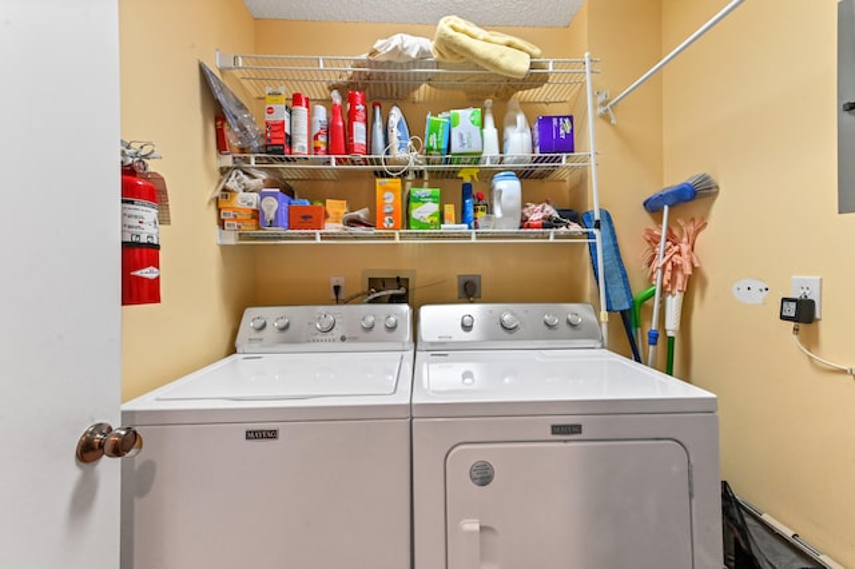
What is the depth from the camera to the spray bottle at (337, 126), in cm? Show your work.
Opposite edges: (337, 90), (337, 156)
Physical size parallel to the image plane ~ 28.3 cm
Size in pixels = 156 - 90 = 66 px
Focal length ~ 350 px
Distance = focal length * physical size / size in pixels = 350 * 28.3 / 66 = 150.1 cm
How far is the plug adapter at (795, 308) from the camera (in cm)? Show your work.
Opposite edges: (779, 310), (815, 310)
Physical size parallel to the image plane ~ 11.0 cm
Size in pixels = 815 - 779 = 36 px
Distance = focal length * physical size / size in pixels = 350 * 11.0 / 36 = 106.9 cm
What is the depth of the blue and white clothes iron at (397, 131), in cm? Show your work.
Opposite edges: (395, 105), (400, 156)
Physical size parallel to the image plane ~ 22.4 cm
Size in pixels = sqrt((400 - 395)**2 + (156 - 105)**2) = 51 px
Distance = focal length * physical size / size in pixels = 350 * 22.4 / 51 = 153.7 cm
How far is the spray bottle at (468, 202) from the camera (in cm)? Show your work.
Opposite edges: (470, 167), (467, 228)
Physical size parallel to the image plane ~ 28.1 cm
Size in pixels = sqrt((470 - 467)**2 + (228 - 167)**2) = 61 px
Distance = focal length * physical size / size in pixels = 350 * 28.1 / 61 = 161.2 cm
